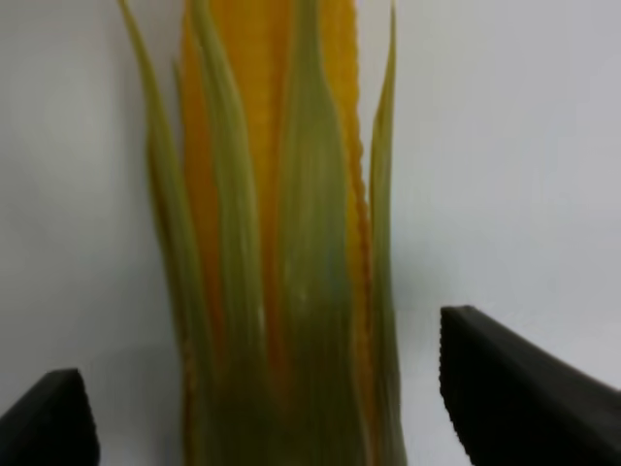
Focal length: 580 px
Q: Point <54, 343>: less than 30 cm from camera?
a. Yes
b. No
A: a. Yes
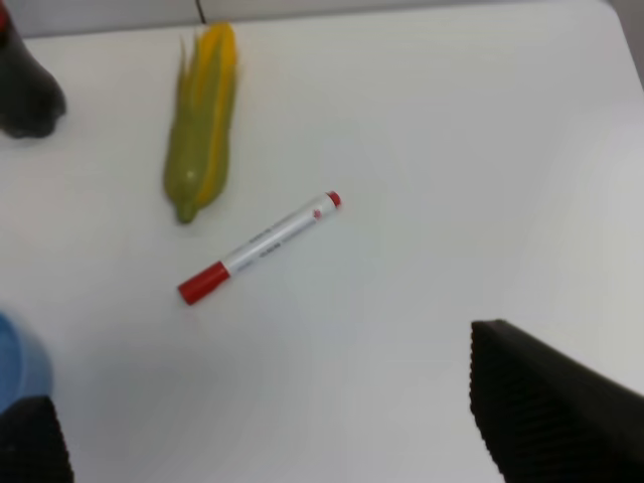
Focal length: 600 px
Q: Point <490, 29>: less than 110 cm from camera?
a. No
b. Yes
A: b. Yes
